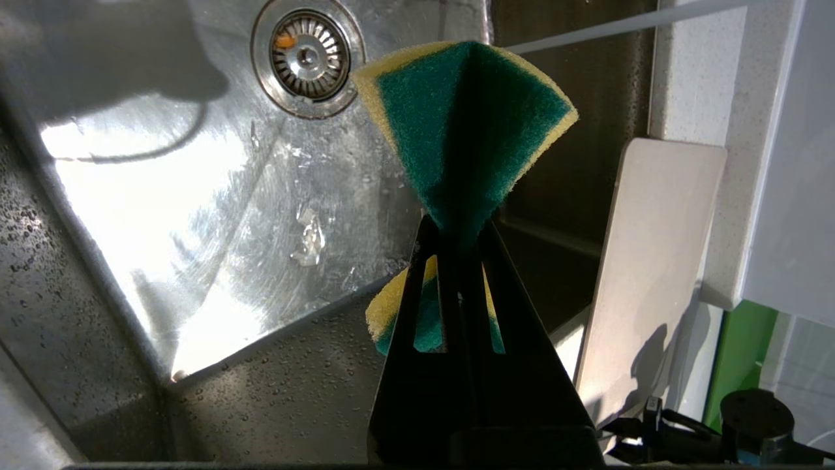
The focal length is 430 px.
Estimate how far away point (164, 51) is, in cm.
33.8
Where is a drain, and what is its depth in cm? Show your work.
Pixel: (308, 51)
Edge pixels: (252, 59), (364, 59)
Size in pixels = 364 - 252 = 112 px
Physical size ~ 11.5 cm
Distance = focal length * physical size / size in pixels = 430 * 11.5 / 112 = 44.2 cm
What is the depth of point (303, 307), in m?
0.469
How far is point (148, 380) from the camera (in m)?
0.372
